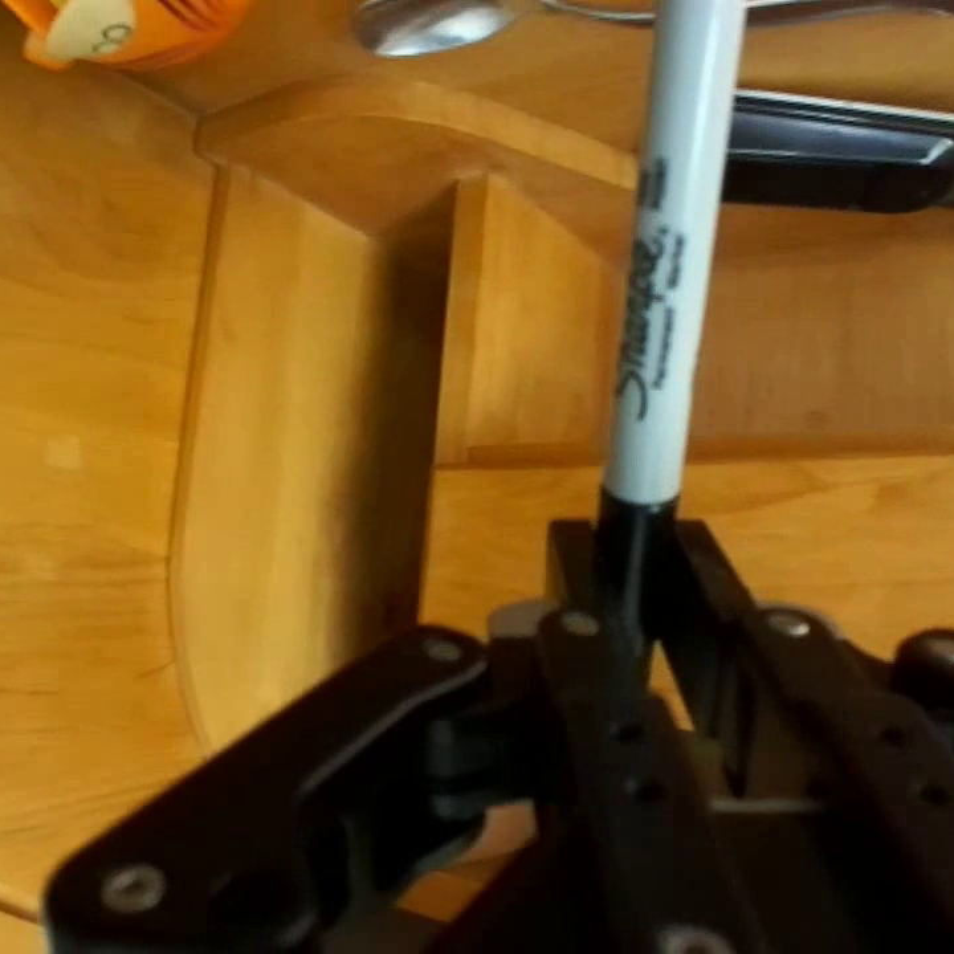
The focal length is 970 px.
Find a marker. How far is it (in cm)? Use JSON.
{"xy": [655, 428], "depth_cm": 14.8}
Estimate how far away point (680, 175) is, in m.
0.13
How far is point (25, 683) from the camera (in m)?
0.38
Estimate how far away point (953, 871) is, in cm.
7.6
